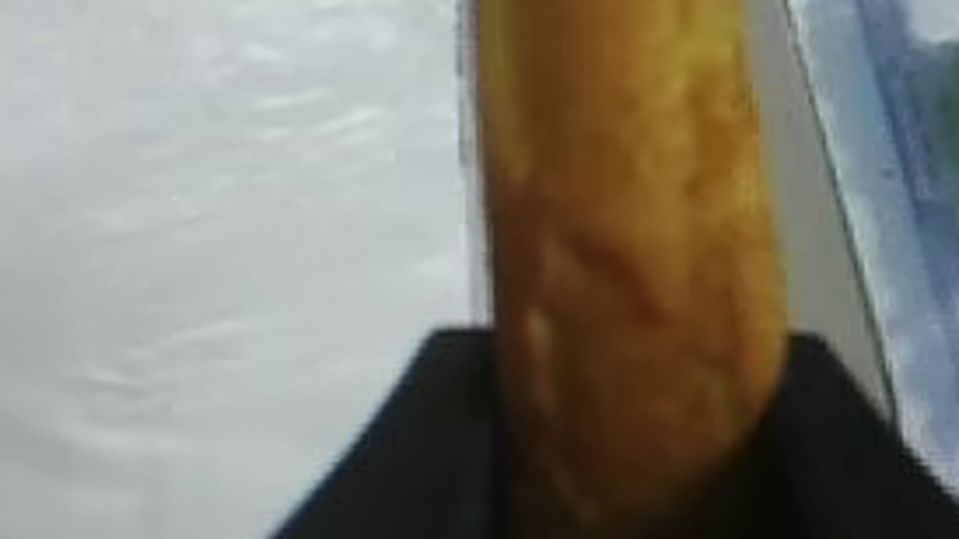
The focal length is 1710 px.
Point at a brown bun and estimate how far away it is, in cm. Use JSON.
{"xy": [631, 225], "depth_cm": 10.2}
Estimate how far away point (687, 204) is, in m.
0.10
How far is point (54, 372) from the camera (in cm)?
29.4
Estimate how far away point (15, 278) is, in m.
0.29
